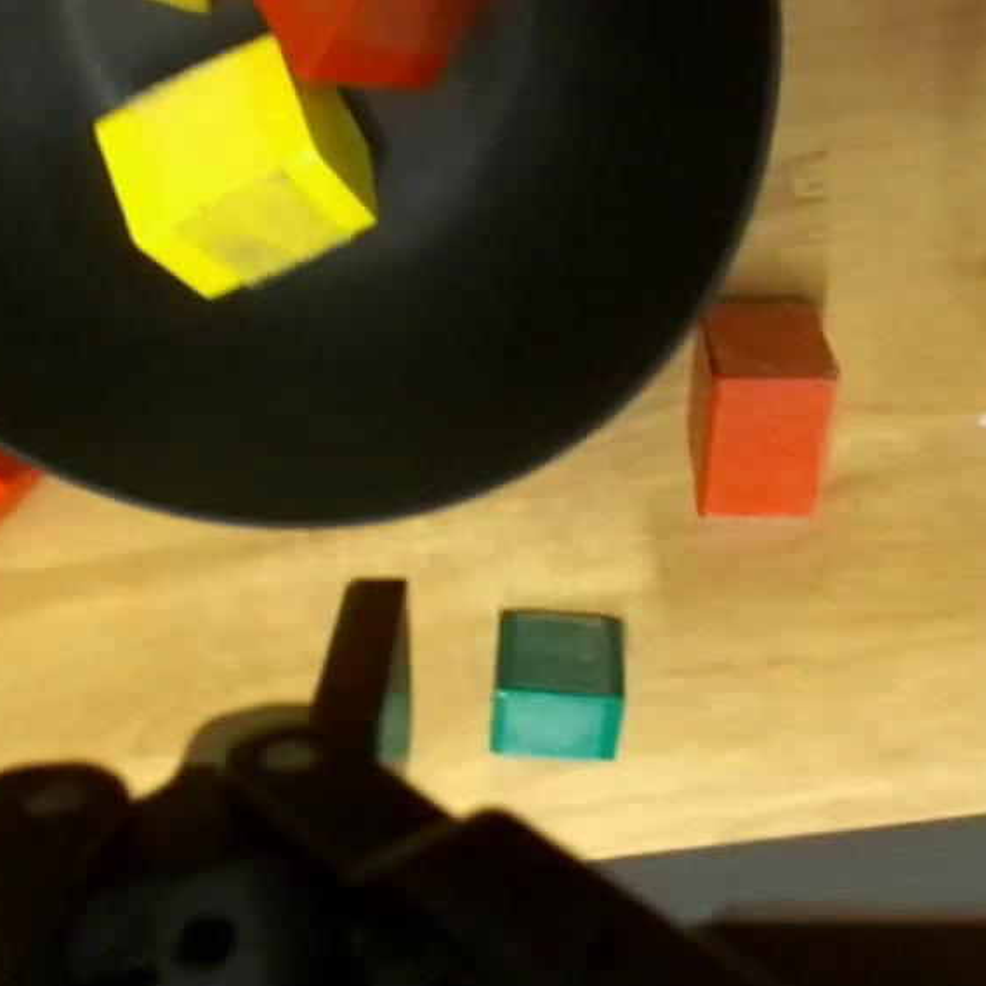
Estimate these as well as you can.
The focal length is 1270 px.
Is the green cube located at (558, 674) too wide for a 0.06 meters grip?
no

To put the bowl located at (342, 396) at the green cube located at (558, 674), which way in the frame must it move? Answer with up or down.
down

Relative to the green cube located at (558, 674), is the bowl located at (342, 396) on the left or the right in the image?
left

